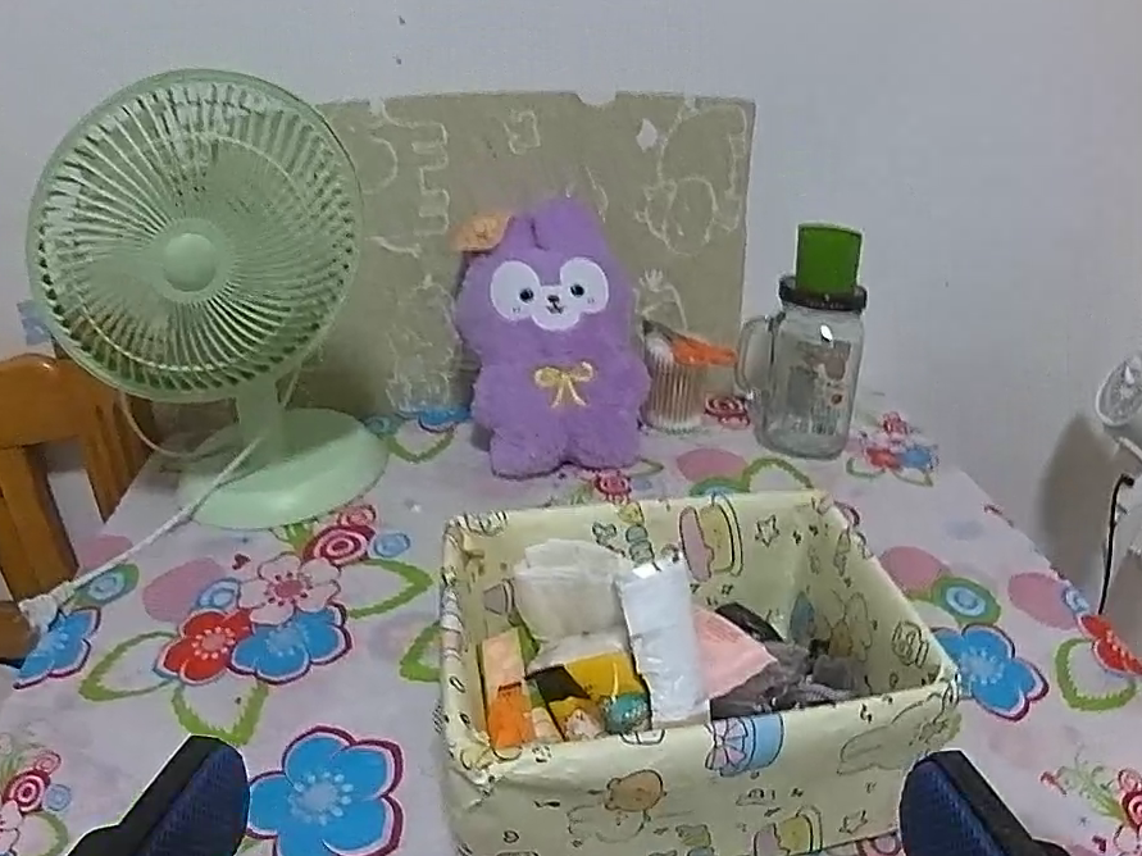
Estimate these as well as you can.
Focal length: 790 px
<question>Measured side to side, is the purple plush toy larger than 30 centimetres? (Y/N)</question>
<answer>N.</answer>
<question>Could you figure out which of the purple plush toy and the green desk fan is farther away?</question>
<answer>The purple plush toy is farther.</answer>
